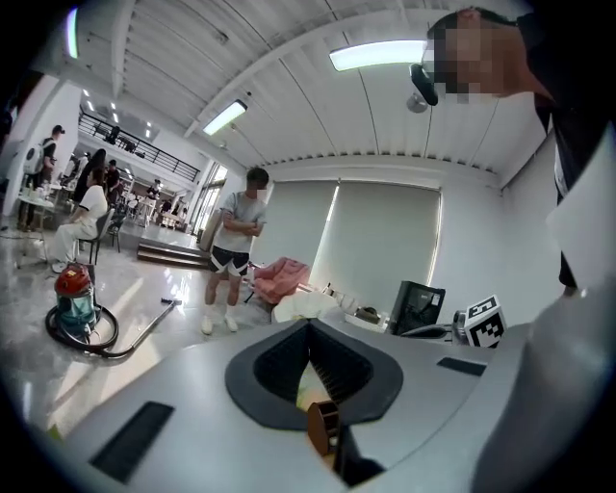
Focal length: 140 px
The camera's distance to point (416, 249) comes out to 1.81 metres.
Relative to the camera, point (261, 272) sits at a depth of 2.28 metres.
For point (412, 231) versus point (308, 140), the deeper object is point (308, 140).
Comparing point (347, 245) and point (225, 304), the smaller distance from the camera belongs to point (225, 304).
Looking through the camera, point (427, 216) is about 1.79 metres away.
The segment joining point (412, 231) and point (347, 245) has a length of 1.02 metres.
